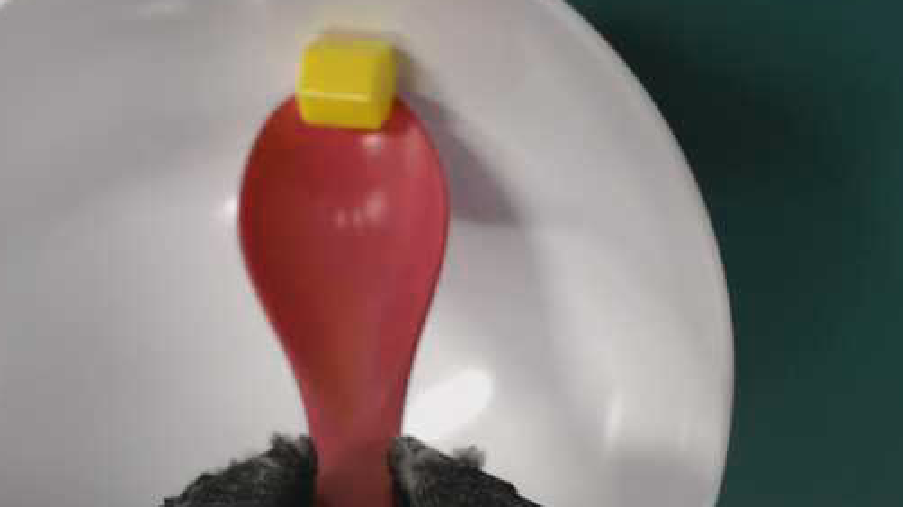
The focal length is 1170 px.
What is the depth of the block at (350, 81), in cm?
19.3
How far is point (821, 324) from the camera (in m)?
0.242
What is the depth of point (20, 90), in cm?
21.4
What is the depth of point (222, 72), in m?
0.225
